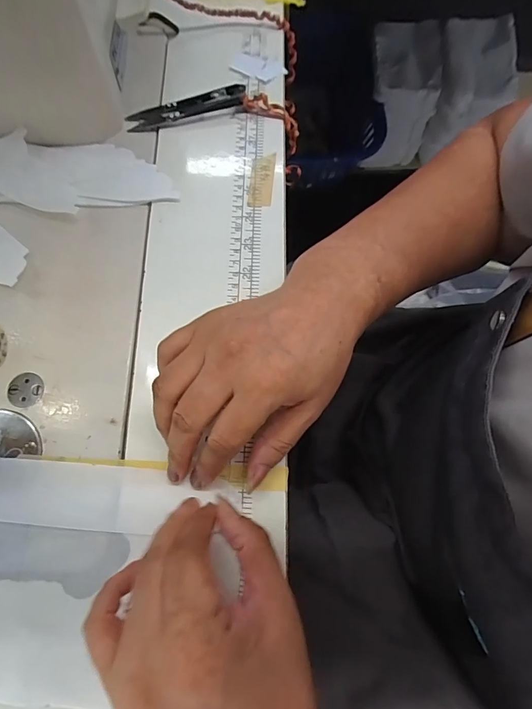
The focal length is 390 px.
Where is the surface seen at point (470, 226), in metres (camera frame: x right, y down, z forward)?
(0.142, -0.088, 0.290)

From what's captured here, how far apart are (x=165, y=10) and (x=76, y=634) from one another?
0.507 m

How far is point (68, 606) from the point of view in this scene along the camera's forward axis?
8.32 inches

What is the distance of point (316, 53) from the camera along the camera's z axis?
837 millimetres

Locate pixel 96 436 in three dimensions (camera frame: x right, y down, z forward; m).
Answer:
(-0.114, 0.056, 0.249)

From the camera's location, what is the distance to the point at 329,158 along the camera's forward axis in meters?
0.781

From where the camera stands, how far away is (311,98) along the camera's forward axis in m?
0.902

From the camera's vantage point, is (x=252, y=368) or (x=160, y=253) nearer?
(x=252, y=368)

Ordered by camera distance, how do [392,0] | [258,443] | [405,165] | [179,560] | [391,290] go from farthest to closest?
[405,165] → [392,0] → [391,290] → [258,443] → [179,560]

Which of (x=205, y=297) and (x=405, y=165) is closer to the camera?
(x=205, y=297)

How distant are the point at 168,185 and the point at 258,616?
12.01 inches

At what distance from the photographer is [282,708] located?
0.495 ft

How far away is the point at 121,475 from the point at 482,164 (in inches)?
12.84

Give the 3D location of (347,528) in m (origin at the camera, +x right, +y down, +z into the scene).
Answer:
(0.070, 0.153, 0.335)

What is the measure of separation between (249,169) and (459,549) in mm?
311

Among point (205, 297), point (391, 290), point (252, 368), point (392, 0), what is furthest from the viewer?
point (392, 0)

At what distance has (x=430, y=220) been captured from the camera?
0.285 meters

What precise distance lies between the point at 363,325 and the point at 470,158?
154 millimetres

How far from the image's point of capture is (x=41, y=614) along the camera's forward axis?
0.209m

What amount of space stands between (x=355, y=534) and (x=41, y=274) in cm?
32.7

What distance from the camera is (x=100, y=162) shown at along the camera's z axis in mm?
320

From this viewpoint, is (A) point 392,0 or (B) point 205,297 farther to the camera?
(A) point 392,0

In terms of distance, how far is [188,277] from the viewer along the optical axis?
292 millimetres
